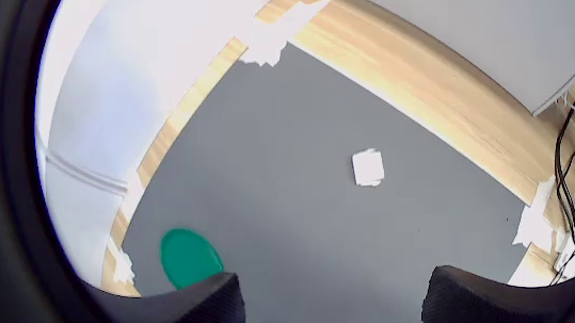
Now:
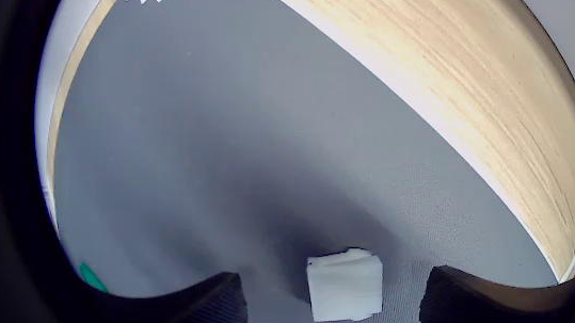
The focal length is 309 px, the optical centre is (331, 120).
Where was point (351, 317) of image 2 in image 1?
[371, 178]
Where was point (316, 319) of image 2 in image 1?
[356, 179]
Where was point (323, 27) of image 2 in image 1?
[349, 74]
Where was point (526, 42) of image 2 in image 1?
[442, 63]
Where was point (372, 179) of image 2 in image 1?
[372, 124]
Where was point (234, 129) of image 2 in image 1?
[320, 112]
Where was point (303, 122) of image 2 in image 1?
[346, 107]
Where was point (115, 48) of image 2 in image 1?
[248, 85]
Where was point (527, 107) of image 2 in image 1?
[442, 92]
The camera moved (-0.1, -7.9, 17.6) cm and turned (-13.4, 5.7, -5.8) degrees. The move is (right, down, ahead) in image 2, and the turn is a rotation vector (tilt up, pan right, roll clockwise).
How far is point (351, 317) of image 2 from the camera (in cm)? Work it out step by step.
Match in image 1: (371, 178)
Lens distortion: too large to triangulate
Depth ~ 8.2 cm
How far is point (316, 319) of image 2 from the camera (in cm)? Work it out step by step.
Match in image 1: (356, 179)
Lens distortion: too large to triangulate
Depth ~ 8.0 cm
